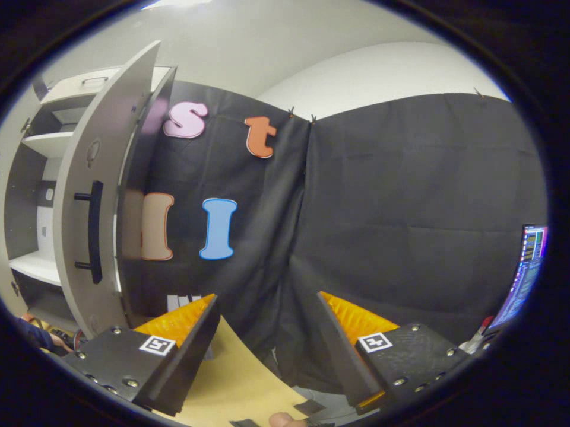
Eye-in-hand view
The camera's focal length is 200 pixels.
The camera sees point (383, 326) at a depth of 0.09 m.
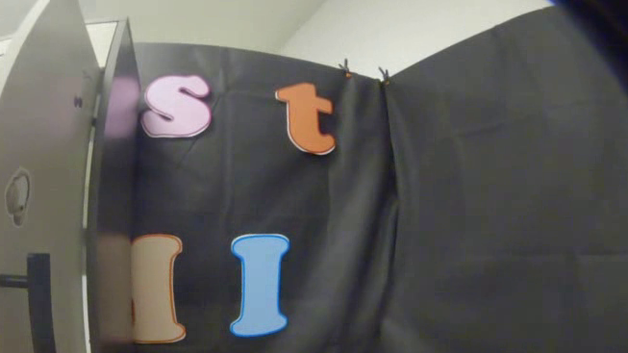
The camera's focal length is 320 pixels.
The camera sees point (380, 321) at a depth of 0.88 m.
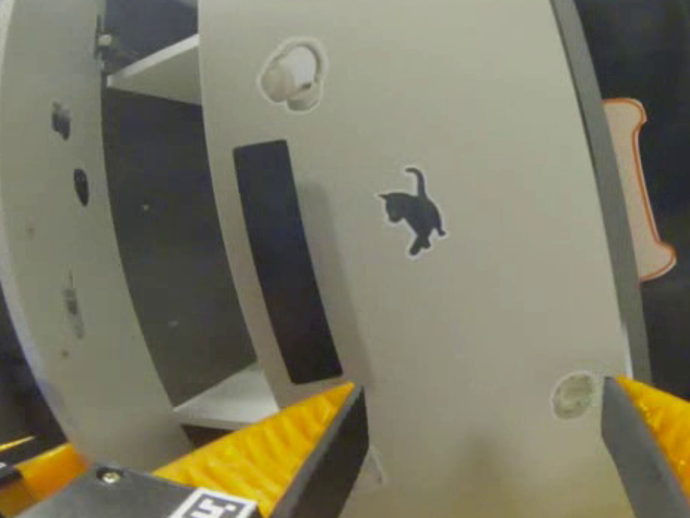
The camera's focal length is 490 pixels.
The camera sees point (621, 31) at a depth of 0.55 m.
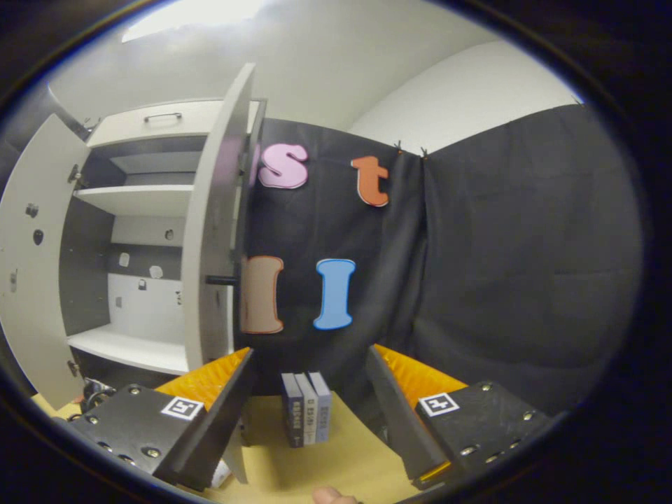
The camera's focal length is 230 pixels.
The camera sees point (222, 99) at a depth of 0.43 m.
